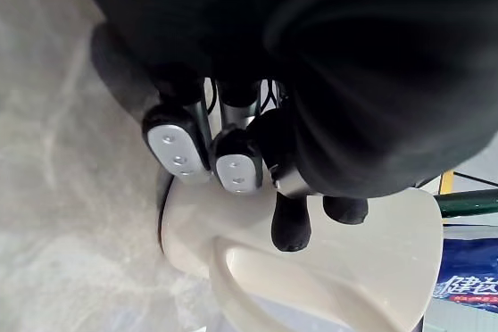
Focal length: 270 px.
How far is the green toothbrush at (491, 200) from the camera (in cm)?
20.0
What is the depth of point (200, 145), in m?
0.099
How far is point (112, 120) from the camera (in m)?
0.120
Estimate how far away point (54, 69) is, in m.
0.093
